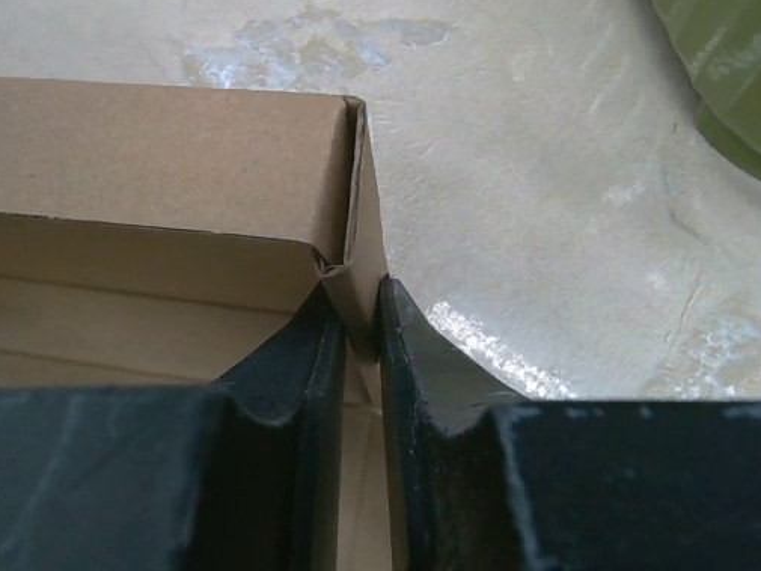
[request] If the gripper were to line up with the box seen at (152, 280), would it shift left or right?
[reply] Left.
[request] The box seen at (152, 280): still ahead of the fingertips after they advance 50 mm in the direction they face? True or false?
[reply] False.
